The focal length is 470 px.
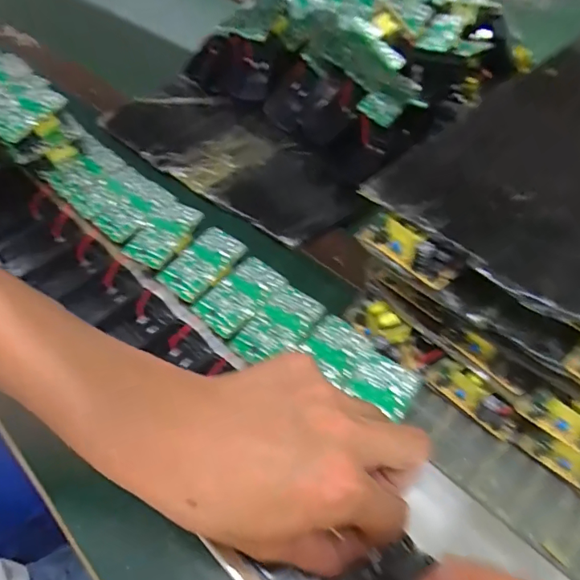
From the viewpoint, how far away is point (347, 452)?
19.8 cm

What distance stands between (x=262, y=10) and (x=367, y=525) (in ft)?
1.886

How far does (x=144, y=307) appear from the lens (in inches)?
14.00

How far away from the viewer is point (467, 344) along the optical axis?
32.8 centimetres

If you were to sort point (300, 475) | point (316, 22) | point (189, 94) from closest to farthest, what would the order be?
1. point (300, 475)
2. point (316, 22)
3. point (189, 94)

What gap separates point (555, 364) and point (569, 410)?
0.048 metres

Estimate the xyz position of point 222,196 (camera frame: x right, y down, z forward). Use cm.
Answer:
(-7.2, -10.0, 49.6)

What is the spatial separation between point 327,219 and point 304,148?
11.0 cm

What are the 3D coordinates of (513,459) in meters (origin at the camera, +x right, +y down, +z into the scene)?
(0.153, 0.116, 0.319)

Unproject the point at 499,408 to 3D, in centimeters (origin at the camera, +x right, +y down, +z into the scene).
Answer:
(14.1, 8.0, 31.4)

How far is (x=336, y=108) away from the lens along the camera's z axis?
0.516 meters

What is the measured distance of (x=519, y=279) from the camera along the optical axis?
26.0 centimetres

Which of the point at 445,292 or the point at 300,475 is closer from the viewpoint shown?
the point at 300,475

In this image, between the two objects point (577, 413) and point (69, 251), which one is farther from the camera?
point (69, 251)

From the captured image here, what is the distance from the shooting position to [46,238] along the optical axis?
0.399 m

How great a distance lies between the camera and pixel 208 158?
0.531 m

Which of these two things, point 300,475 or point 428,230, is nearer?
point 300,475

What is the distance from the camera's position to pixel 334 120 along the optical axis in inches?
20.42

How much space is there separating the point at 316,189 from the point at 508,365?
27.2 centimetres

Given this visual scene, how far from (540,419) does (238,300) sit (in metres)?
0.212

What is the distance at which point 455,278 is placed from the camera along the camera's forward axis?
29.5 cm

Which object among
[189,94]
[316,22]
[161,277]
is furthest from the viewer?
[189,94]

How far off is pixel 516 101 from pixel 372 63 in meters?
0.223
